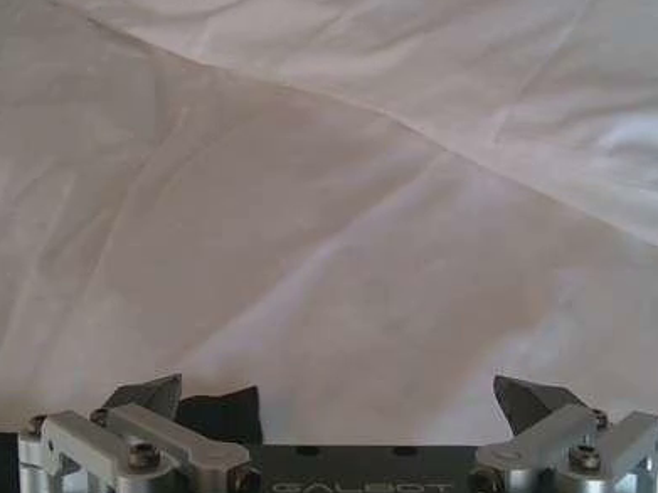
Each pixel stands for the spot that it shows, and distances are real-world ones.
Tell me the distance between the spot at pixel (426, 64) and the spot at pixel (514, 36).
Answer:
Somewhere around 6.0 cm.
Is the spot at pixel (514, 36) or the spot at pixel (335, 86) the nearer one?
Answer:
The spot at pixel (514, 36), it seems.
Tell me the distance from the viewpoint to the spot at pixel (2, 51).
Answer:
The camera is 85.9 cm from the spot at pixel (2, 51).
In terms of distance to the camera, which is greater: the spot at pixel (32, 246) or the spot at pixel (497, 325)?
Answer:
That would be the spot at pixel (32, 246).
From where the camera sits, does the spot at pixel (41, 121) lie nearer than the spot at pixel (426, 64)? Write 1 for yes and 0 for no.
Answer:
0
